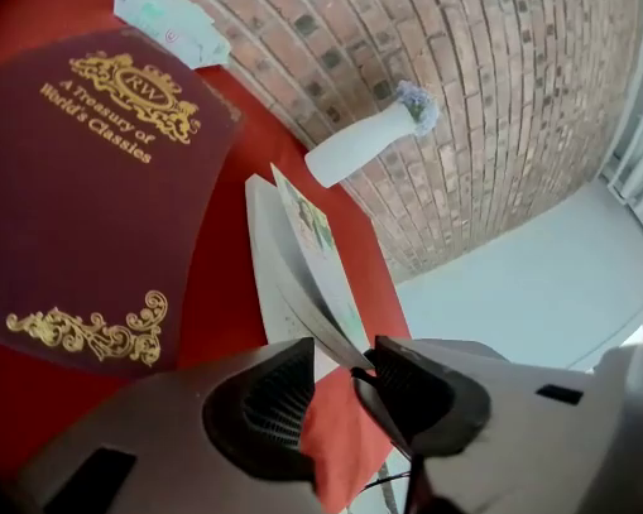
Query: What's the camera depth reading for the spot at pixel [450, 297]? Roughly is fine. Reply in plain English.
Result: The spot at pixel [450, 297] has a depth from the camera of 119 cm.
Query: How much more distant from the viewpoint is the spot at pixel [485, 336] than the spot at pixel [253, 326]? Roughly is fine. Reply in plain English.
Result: With the spot at pixel [253, 326] set to zero depth, the spot at pixel [485, 336] sits at 83 cm.
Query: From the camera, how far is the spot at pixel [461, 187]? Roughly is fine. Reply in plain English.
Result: The distance from the camera to the spot at pixel [461, 187] comes out to 61 cm.
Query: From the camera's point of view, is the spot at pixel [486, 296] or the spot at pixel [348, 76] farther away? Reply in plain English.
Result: Given the spot at pixel [348, 76] and the spot at pixel [486, 296], the farther one from the lens is the spot at pixel [486, 296].
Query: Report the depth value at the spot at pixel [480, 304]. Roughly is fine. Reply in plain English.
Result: The distance between the lens and the spot at pixel [480, 304] is 104 cm.
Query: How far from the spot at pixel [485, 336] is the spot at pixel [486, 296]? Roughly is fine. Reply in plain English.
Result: The distance from the spot at pixel [486, 296] to the spot at pixel [485, 336] is 28 cm.
